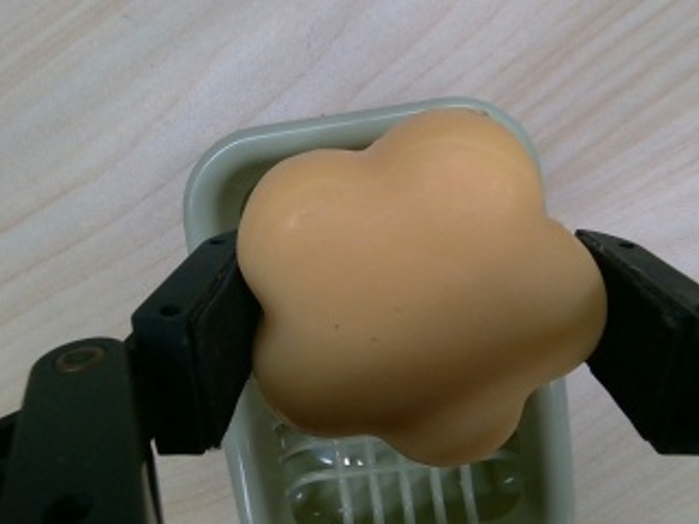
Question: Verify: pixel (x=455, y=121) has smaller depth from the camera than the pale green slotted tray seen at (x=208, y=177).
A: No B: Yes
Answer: B

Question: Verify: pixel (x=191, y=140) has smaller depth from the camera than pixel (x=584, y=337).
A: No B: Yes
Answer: A

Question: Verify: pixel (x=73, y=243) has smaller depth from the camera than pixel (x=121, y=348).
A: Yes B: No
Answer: B

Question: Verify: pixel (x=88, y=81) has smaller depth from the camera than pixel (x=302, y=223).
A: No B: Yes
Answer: A

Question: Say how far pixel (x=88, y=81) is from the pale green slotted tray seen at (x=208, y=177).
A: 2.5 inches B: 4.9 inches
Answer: A

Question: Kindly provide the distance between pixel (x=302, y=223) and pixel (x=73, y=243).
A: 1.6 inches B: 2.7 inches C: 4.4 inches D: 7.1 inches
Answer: C

